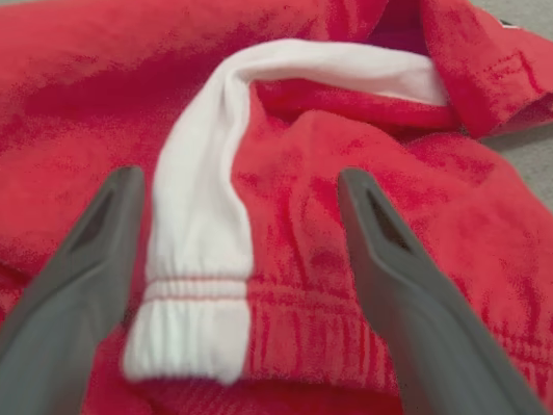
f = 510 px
I want to know how far pixel (136,15) is from the camera. Answer in mm. 125 millimetres
Could you estimate how far pixel (371,247) is from the camera (mm)? 83 millimetres
Relative to pixel (96,317), how far back does pixel (454,133) sit (mm)? 108 millimetres
How far apart are pixel (488,54) and pixel (141,61) in real space, point to point (mm)? 119 millimetres
